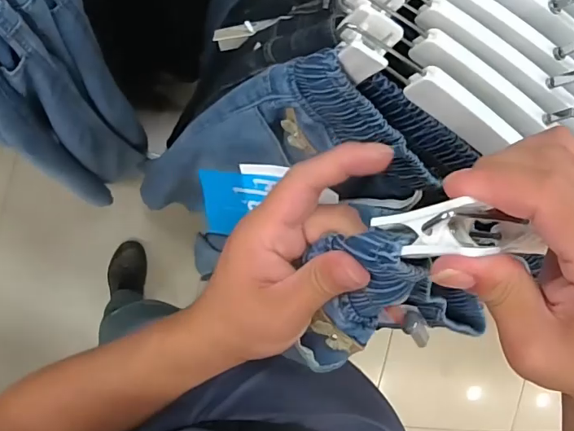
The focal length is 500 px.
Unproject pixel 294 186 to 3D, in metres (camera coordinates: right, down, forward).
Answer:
(0.003, -0.014, 0.240)

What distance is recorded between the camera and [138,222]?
1290 millimetres

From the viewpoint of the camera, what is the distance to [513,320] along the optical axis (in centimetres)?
17.5

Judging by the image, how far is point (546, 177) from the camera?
15.7cm

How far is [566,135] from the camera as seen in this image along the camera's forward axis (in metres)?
0.183

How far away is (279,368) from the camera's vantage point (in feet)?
1.327

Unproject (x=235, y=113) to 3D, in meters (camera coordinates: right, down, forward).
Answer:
(-0.045, -0.087, 0.420)

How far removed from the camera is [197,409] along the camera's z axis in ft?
1.169

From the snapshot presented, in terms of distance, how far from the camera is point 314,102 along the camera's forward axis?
0.325 metres

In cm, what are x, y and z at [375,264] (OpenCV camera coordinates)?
(3.9, 2.2, 21.6)

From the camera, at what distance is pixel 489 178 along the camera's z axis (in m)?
0.171

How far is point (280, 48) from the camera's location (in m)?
0.348
